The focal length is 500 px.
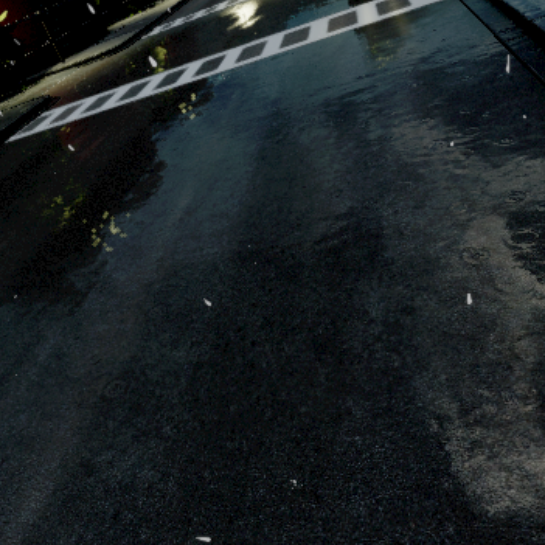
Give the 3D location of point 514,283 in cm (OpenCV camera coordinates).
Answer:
(202, 10, 439)

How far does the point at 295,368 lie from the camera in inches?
168

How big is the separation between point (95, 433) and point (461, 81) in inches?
300

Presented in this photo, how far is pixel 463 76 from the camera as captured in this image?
27.9 ft

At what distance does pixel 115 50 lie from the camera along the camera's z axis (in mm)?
27104

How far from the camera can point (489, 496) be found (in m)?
3.03

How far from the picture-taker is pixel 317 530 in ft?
10.2

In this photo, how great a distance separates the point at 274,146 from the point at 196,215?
213cm

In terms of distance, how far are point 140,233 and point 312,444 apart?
479 cm

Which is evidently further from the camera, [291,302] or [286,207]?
[286,207]

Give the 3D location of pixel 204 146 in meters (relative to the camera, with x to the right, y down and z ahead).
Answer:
(-1.38, -2.45, 9.72)

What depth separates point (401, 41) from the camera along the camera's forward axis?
11.3 meters

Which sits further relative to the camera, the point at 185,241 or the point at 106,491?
the point at 185,241

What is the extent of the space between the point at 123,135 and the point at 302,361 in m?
9.90

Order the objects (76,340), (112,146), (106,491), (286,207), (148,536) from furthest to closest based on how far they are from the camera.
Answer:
(112,146)
(286,207)
(76,340)
(106,491)
(148,536)

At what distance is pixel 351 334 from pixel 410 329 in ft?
1.61

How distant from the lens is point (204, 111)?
11823 millimetres

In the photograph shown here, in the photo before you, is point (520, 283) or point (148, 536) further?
point (520, 283)

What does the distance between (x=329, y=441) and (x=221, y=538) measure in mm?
997

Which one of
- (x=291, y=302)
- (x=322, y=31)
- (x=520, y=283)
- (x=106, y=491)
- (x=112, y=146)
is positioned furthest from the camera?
(x=322, y=31)

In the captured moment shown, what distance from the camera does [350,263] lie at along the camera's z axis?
5.28m

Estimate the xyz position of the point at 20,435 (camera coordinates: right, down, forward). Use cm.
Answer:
(-243, 158, 454)

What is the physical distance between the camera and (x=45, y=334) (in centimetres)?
587
